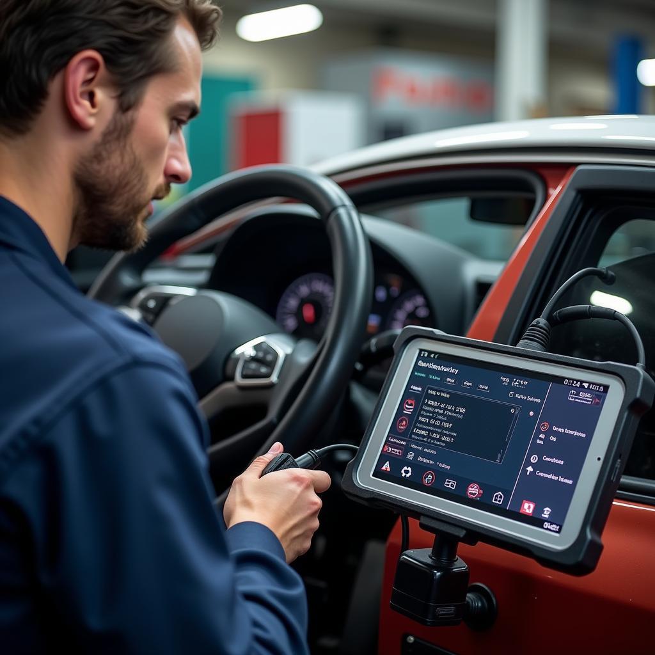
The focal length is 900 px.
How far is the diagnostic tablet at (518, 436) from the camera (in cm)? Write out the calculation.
Edge pixels: (380, 392), (621, 475)
True span ~ 27.9 cm
Span in the image = sqrt((621 - 380)**2 + (475 - 392)**2) = 255 px
Depth = focal length * true span / span in the image = 900 * 27.9 / 255 = 98.5 cm
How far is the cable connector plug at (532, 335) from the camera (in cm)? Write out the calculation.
Edge pixels: (540, 317), (533, 350)
True span ~ 4.1 cm
Span in the image = sqrt((540 - 533)**2 + (350 - 317)**2) = 34 px
Depth = focal length * true span / span in the image = 900 * 4.1 / 34 = 108.5 cm
